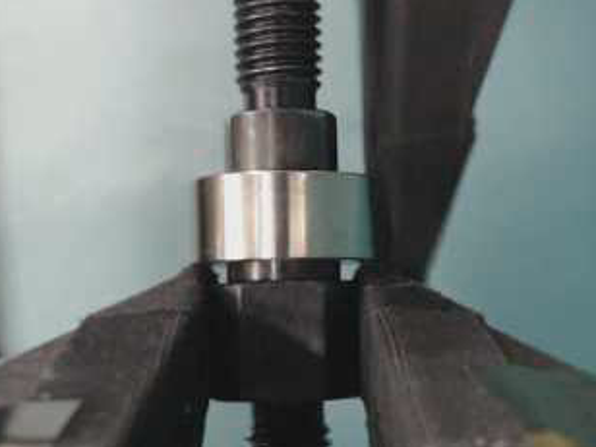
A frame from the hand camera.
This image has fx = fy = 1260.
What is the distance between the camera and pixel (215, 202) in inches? 6.1
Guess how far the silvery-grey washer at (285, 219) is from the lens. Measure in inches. 6.0
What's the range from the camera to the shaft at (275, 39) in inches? 6.2
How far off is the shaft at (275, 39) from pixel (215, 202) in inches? 0.8
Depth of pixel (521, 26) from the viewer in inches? 12.5
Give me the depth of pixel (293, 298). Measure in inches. 5.9
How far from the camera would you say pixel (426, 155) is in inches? 5.1
